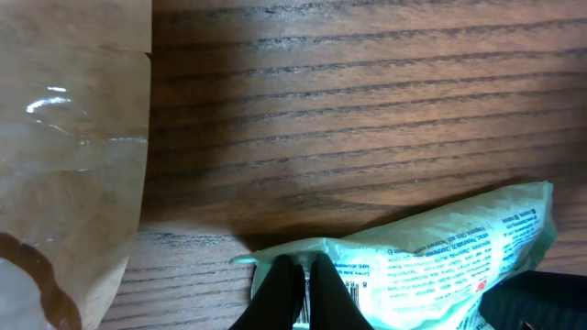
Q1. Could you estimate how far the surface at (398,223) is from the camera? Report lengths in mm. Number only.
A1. 111

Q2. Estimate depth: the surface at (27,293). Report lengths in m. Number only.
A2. 0.073

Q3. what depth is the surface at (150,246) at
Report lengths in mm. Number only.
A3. 93

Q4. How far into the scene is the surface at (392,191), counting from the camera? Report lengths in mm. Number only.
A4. 110

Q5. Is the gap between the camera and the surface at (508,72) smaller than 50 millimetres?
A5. No

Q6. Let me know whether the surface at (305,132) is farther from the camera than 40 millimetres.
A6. Yes

